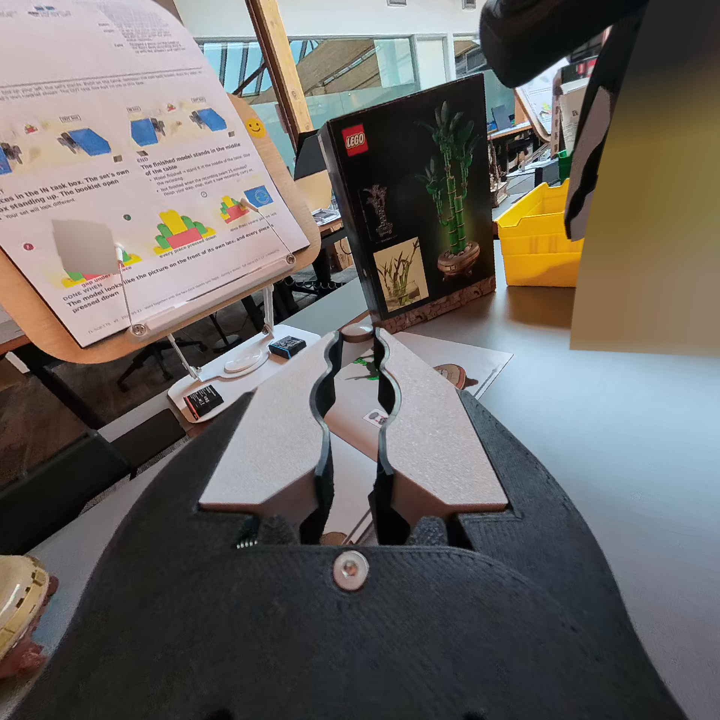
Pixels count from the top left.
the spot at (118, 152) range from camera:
32 centimetres.
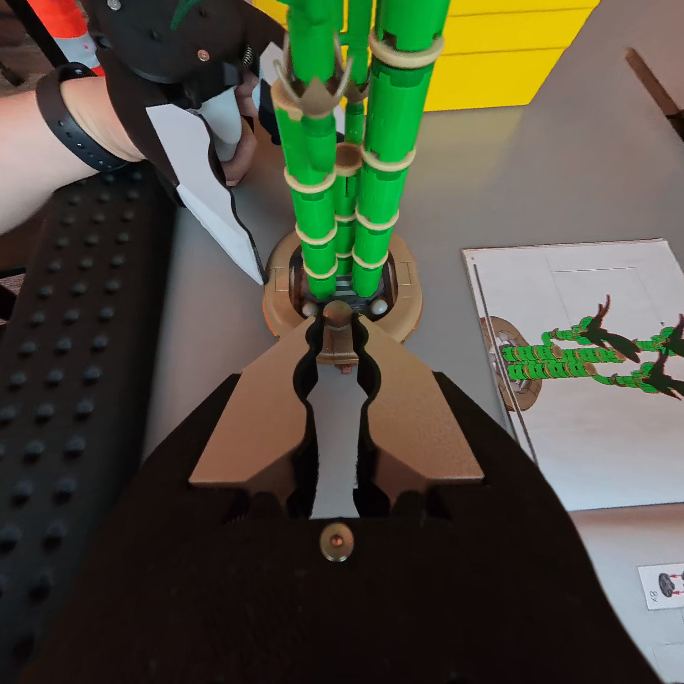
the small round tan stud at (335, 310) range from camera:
15 centimetres.
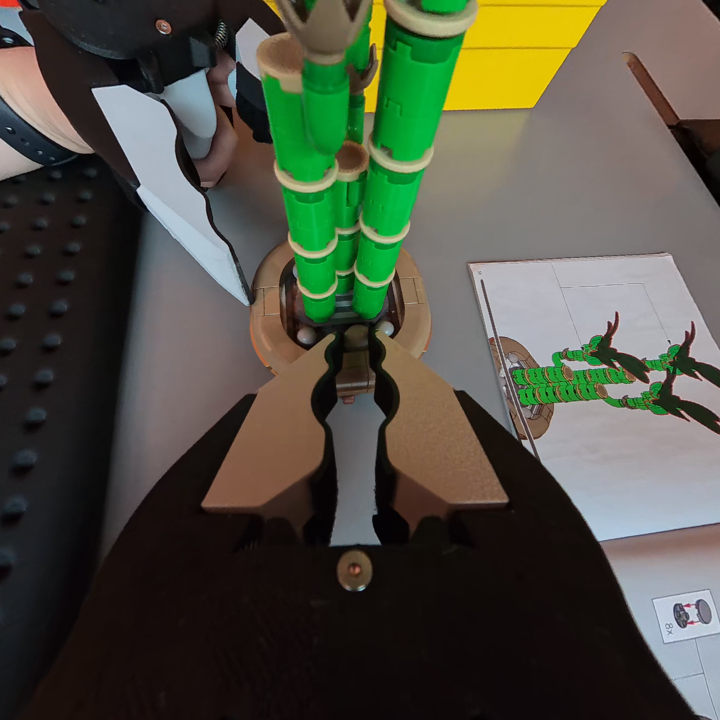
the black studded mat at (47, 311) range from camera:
18 centimetres.
